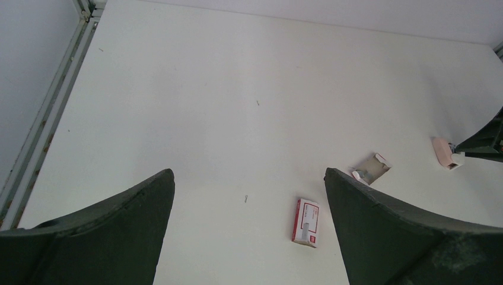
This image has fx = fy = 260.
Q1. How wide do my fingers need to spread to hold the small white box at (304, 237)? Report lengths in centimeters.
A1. 3.6 centimeters

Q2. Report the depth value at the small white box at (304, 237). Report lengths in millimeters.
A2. 384 millimeters

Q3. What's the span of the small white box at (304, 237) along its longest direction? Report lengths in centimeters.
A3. 6.8 centimeters

